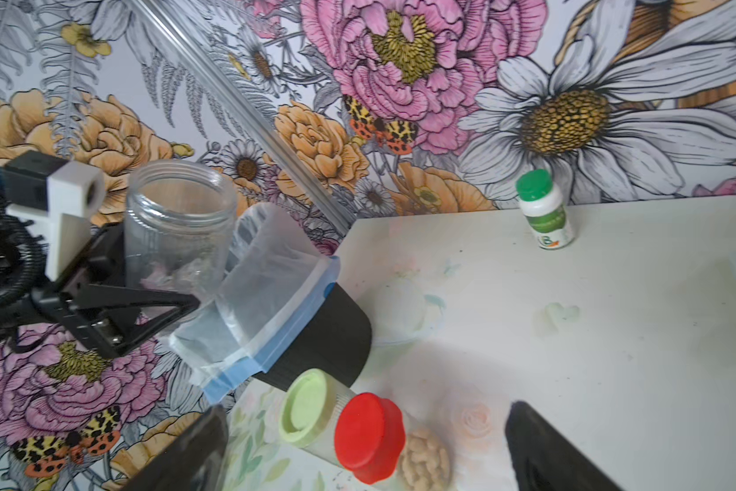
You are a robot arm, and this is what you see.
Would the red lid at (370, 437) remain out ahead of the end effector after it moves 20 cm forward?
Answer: no
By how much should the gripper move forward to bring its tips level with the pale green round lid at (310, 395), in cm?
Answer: 18.3 cm
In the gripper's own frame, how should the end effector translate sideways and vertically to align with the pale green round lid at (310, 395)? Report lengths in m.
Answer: 0.069 m to the left, 0.222 m down
